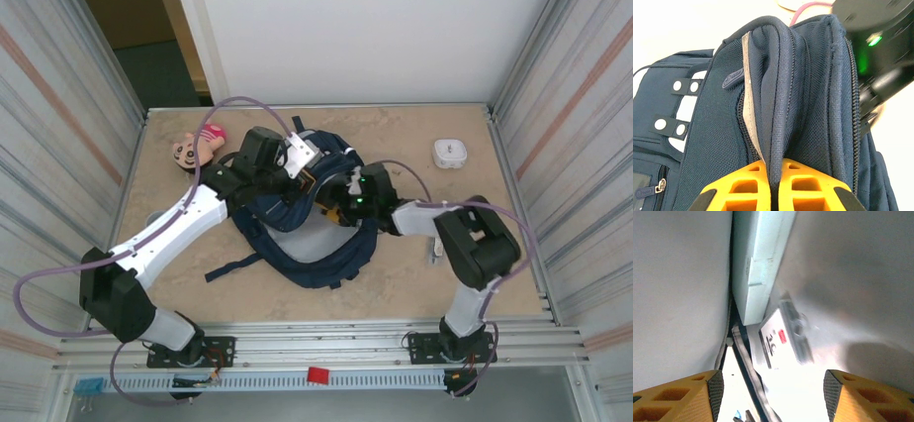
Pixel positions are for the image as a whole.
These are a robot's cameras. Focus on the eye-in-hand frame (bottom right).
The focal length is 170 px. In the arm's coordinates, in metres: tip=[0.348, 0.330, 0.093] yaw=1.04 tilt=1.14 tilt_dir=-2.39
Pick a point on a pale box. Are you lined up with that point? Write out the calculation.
Pale box: at (760, 268)
Spot straight below the gripper: (826, 363)
Gap right in the picture ~ -0.061 m
Gap up in the picture ~ 0.060 m
Picture right, in the arm's axes = (cos(yaw), sin(yaw)) = (cos(1.04), sin(1.04)) = (0.506, 0.862)
Picture up, in the arm's axes = (-sin(yaw), cos(yaw)) = (-0.862, 0.506)
Move = gap right * picture right + gap up * picture up = -0.061 * (0.506, 0.862) + 0.060 * (-0.862, 0.506) = (-0.083, -0.022) m
Goal = tip + move = (0.348, 0.330) + (-0.083, -0.022) = (0.265, 0.308) m
Length of the move = sqrt((-0.083)**2 + (-0.022)**2) = 0.086 m
Lined up (within 0.02 m)? 0.086 >= 0.02, so no
